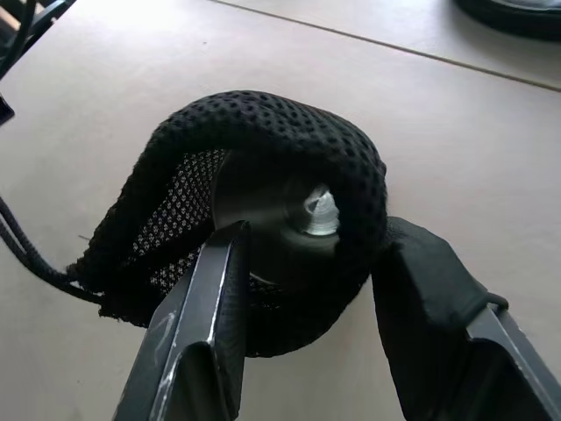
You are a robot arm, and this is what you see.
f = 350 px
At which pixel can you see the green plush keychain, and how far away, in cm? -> I can't spot any green plush keychain.
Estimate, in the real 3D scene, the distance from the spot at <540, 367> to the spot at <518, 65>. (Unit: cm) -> Around 20.9 centimeters.
